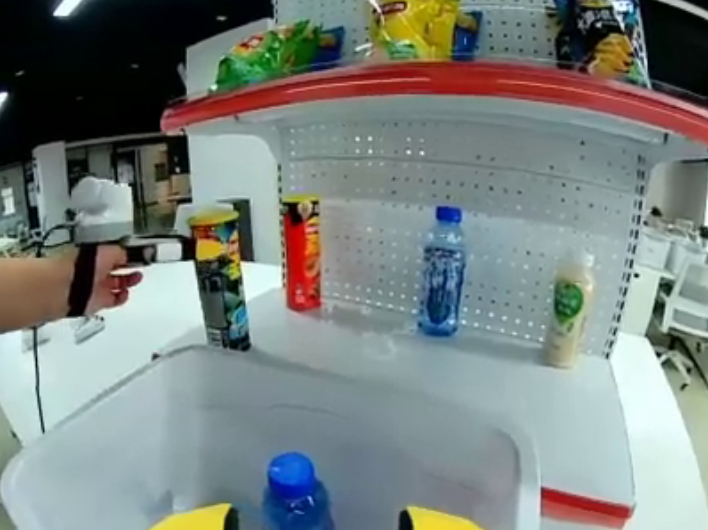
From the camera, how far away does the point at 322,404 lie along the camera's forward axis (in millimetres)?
358

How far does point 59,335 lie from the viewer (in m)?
0.927

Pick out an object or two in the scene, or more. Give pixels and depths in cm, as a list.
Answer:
- basket [93,454]: 27.9 cm
- red can [303,253]: 66.6 cm
- blue-capped bottle [297,520]: 26.0 cm
- pale bottle [564,310]: 48.5 cm
- blue bottle [442,271]: 56.4 cm

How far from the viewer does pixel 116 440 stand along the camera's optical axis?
0.311 m

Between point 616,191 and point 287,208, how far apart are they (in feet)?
1.832

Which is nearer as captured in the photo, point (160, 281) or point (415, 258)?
point (415, 258)

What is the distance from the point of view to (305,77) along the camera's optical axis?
0.375 meters

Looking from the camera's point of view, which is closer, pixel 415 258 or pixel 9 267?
pixel 9 267

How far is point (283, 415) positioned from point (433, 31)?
1.763ft

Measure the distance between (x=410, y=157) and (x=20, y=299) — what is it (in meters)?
0.612

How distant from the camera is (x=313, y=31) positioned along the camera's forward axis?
0.568 metres

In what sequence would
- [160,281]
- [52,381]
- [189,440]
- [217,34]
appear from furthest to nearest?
[217,34], [160,281], [52,381], [189,440]

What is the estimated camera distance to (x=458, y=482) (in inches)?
11.89

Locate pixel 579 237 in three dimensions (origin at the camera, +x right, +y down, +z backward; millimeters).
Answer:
(369, -60, -538)

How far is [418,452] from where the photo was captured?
12.54 inches

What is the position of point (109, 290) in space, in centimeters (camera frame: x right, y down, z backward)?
(-27.8, 1.9, -36.3)

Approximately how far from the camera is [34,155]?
4647 millimetres

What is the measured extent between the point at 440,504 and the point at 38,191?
295.70 inches
